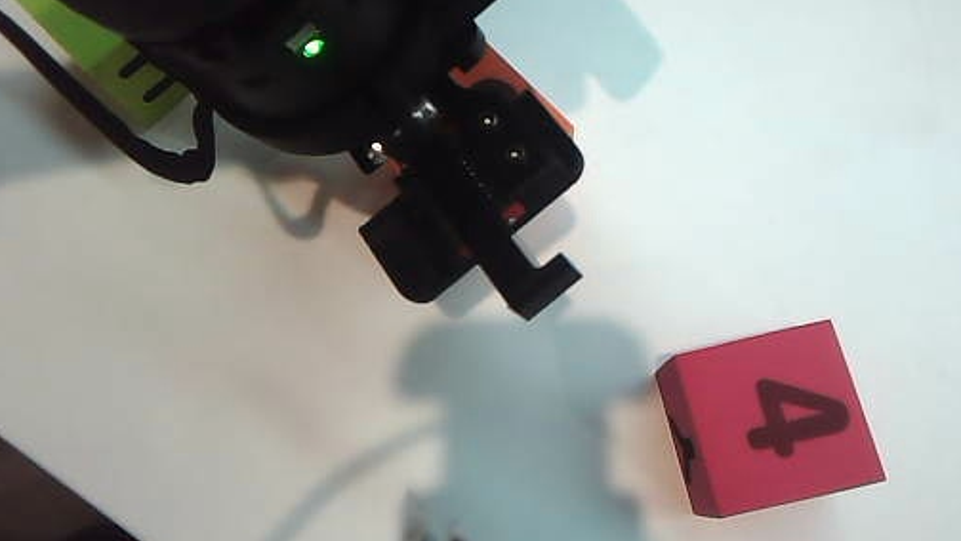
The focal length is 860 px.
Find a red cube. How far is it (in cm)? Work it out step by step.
Location: (769, 429)
Edges: (750, 339), (787, 501)
Size in pixels = sqrt((787 - 750)^2 + (501 - 339)^2) = 166 px
Real size: about 4.8 cm
Depth = focal length * real size / size in pixels = 860 * 4.8 / 166 = 24.9 cm
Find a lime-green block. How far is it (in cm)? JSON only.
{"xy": [134, 92], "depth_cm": 32.9}
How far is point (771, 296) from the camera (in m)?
0.32
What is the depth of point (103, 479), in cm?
31.0
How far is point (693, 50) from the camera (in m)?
0.35
